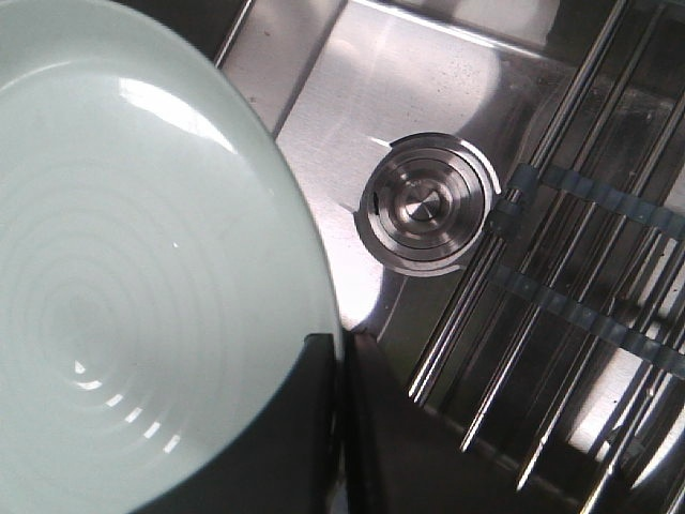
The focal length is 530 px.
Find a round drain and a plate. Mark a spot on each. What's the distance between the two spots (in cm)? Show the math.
Round drain: pixel (426, 198), depth ≈ 49.1 cm
Plate: pixel (165, 281), depth ≈ 14.5 cm
Gap across the image ≈ 13.5 cm
Depth gap = 49.1 - 14.5 = 34.6 cm
Total distance = sqrt(gap across the image^2 + depth gap^2) = sqrt(13.5^2 + 34.6^2) = 37.1 cm
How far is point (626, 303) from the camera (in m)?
0.386
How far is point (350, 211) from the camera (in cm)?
51.0
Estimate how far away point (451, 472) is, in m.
0.067
